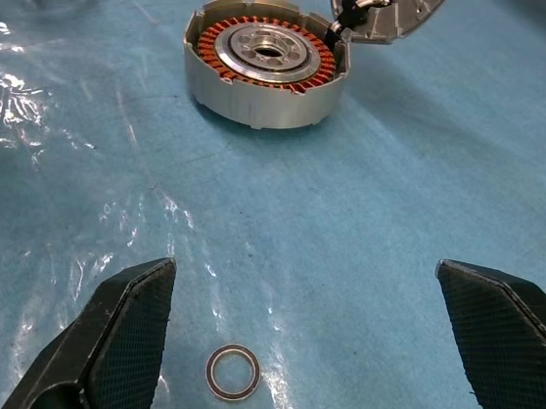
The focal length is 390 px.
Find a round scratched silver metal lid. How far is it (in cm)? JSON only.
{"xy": [266, 53], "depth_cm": 22.0}
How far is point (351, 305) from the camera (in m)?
0.17
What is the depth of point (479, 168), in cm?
22.3
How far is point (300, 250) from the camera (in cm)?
17.6
